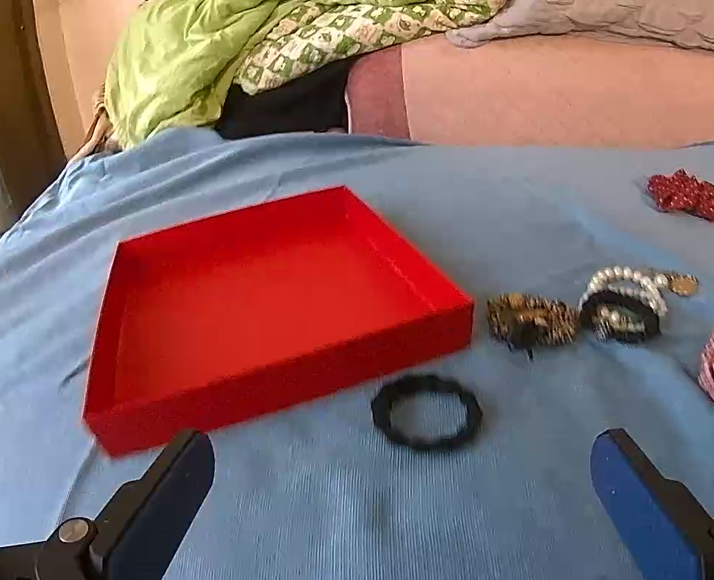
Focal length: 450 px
what depth is pixel (214, 561) at about 17.5cm
what depth is pixel (68, 151) at about 106.9cm
what depth is pixel (468, 509) at about 18.2cm
what depth is pixel (42, 102) at about 94.4cm
